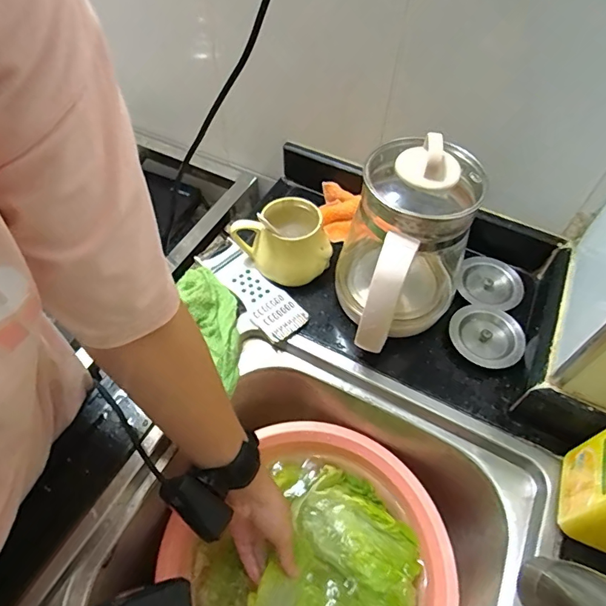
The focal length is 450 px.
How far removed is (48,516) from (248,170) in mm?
539

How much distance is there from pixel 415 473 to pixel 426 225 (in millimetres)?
310

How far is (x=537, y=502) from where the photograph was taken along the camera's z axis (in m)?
0.44

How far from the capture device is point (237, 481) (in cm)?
43.6

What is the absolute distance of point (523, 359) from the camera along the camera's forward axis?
1.659 ft

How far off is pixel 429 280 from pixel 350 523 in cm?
30.6

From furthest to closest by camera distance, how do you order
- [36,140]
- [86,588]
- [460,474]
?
[460,474] > [86,588] > [36,140]

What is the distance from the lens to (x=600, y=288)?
22.03 inches

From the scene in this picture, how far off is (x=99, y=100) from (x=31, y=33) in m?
0.05

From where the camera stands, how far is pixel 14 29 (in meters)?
0.18

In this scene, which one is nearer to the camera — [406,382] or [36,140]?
[36,140]

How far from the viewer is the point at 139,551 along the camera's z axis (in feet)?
1.54

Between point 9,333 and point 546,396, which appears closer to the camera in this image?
point 9,333

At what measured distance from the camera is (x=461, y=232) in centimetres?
43.6

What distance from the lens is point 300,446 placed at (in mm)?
573

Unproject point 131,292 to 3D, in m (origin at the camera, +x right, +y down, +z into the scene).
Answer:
(-0.109, -0.007, 0.290)

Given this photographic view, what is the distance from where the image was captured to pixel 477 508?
501mm

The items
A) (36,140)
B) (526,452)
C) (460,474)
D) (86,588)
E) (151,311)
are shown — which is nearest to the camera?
(36,140)

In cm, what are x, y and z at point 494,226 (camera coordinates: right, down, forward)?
(24.5, -9.8, 58.0)

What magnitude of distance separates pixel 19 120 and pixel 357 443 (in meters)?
0.48

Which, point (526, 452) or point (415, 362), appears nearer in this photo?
point (526, 452)

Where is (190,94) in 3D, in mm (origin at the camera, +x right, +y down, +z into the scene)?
(-201, -374, 814)

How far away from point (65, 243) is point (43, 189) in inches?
1.24
